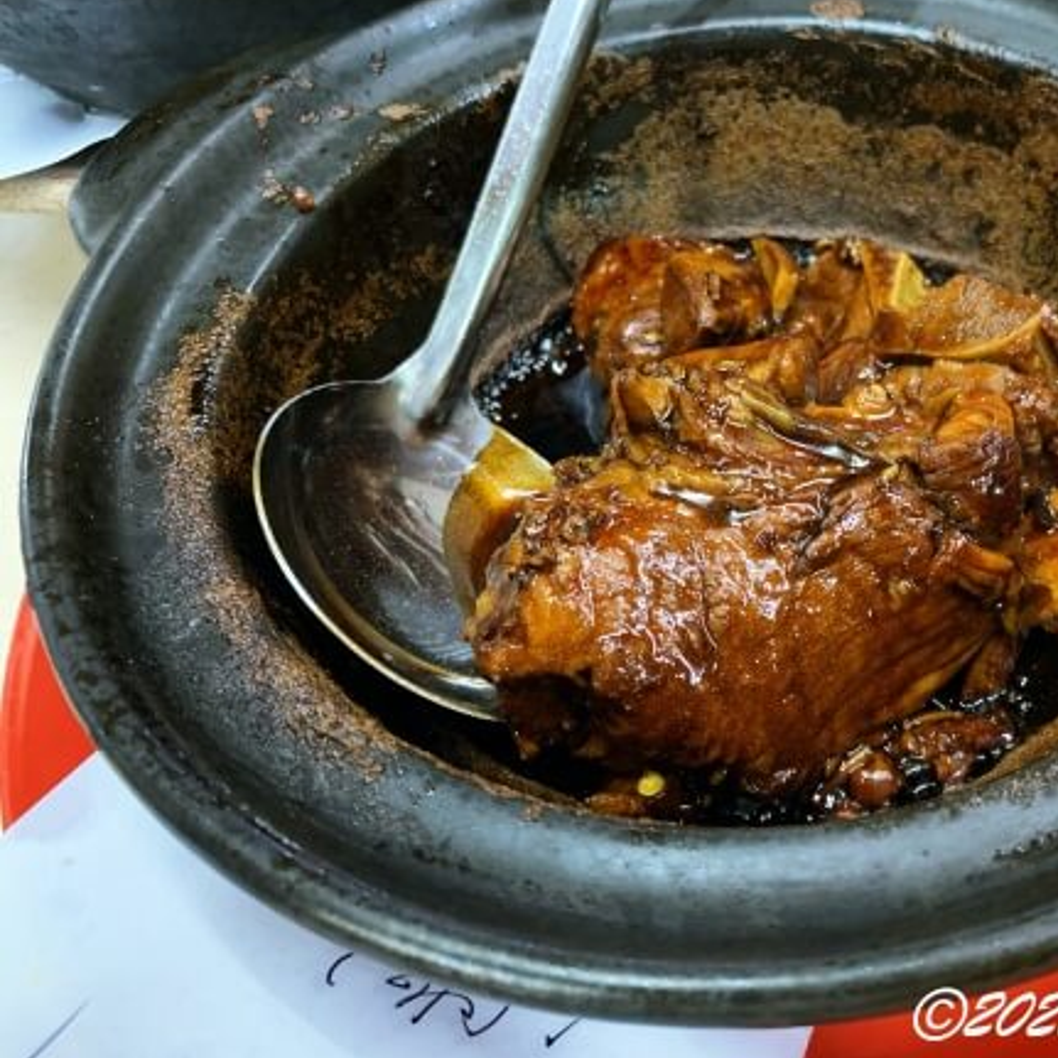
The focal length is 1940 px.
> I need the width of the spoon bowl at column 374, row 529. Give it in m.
0.056 m
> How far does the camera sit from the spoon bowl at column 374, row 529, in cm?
31.7 cm
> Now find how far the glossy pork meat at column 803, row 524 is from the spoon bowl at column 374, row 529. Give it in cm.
7.6 cm
